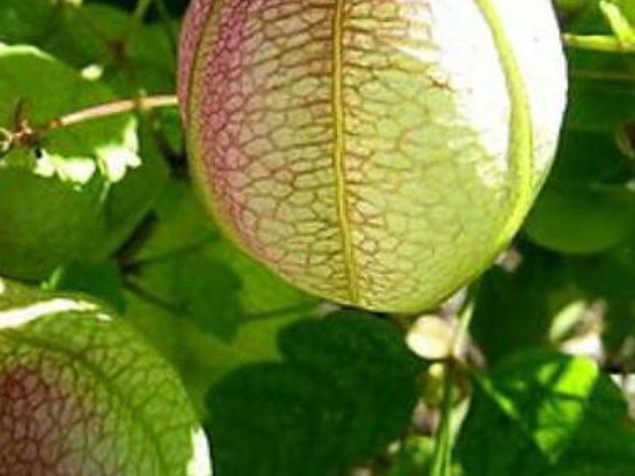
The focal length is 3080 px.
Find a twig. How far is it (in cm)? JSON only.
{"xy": [105, 112], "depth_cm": 26.2}
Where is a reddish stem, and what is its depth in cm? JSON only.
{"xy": [14, 141], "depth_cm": 25.1}
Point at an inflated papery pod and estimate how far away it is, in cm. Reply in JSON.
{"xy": [372, 90], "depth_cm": 21.8}
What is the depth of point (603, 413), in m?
0.261
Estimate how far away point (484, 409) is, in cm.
26.8
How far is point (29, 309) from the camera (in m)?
0.246
